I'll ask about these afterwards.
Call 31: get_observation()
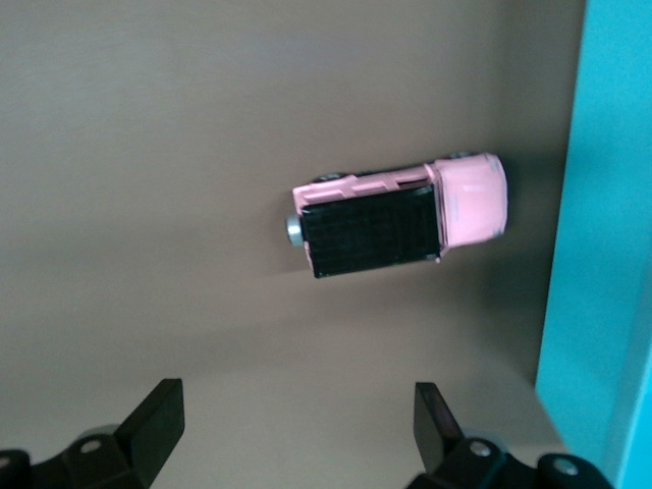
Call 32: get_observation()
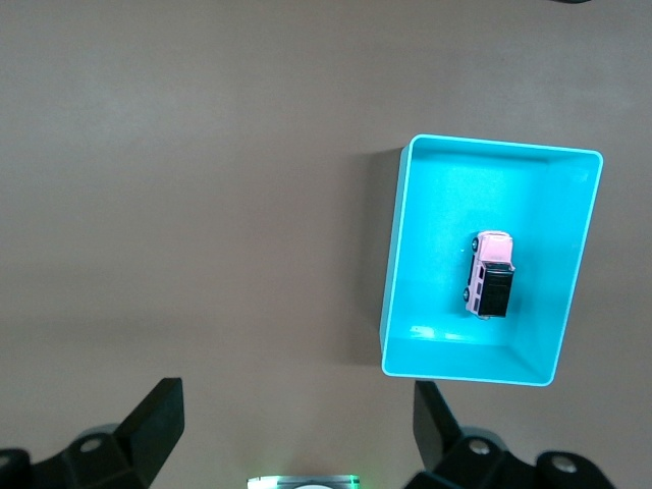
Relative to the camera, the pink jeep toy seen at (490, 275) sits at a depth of 0.55 m.
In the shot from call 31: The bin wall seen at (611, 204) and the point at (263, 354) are 0.21 m apart.
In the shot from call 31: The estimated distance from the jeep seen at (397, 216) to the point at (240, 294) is 0.11 m.
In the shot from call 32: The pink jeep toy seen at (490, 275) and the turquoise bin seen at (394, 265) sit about 0.15 m from each other.
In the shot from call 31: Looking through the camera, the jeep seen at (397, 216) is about 0.20 m away.
